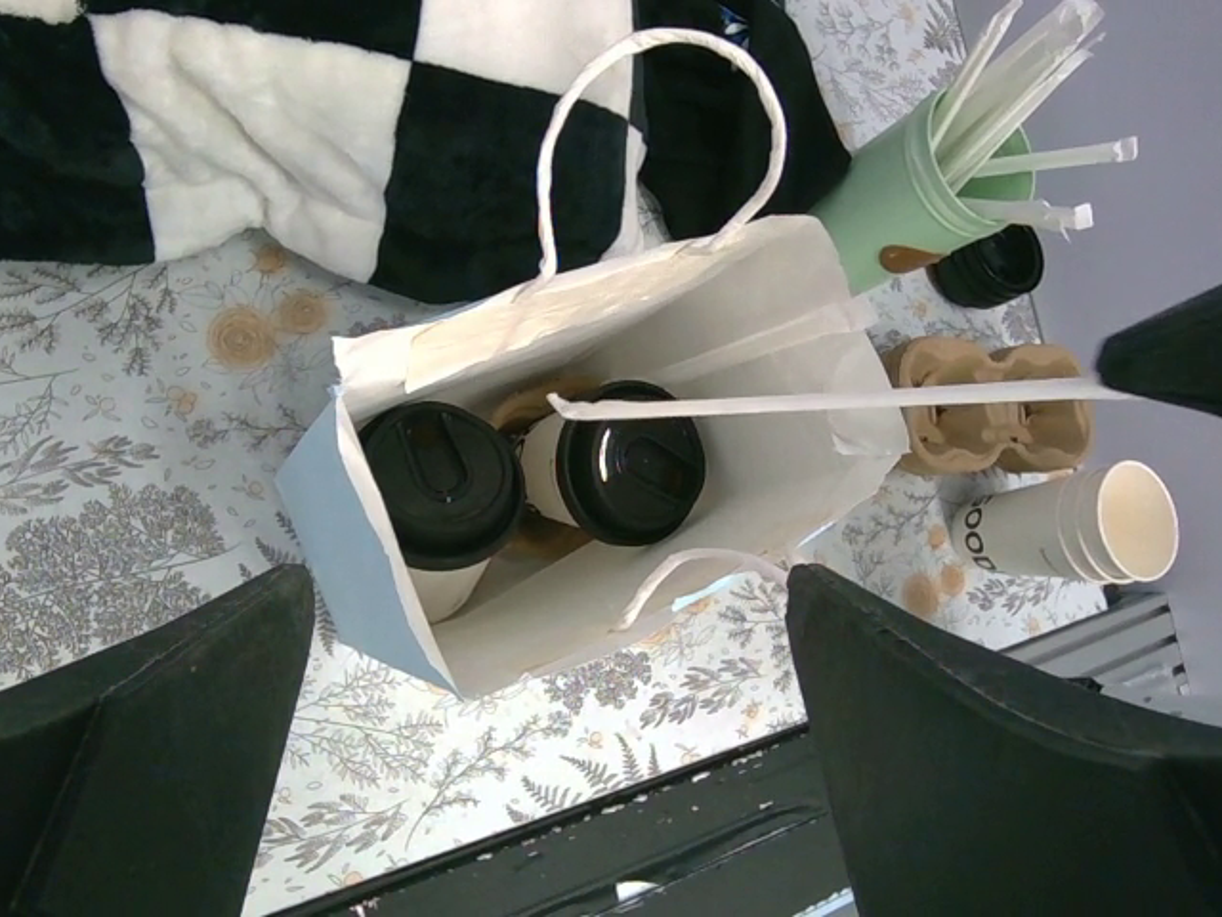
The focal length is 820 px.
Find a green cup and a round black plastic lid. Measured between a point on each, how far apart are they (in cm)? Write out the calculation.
Green cup: pixel (896, 218), depth ≈ 59.3 cm
Round black plastic lid: pixel (631, 463), depth ≈ 43.2 cm
Gap across the image ≈ 27.2 cm
Depth gap = 59.3 − 43.2 = 16.1 cm
Distance = √(gap across the image² + depth gap²) = √(27.2² + 16.1²) = 31.6 cm
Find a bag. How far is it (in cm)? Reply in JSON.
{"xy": [715, 316], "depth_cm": 40.5}
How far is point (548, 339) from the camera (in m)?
0.367
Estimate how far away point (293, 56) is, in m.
0.385
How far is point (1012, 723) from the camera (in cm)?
7.6
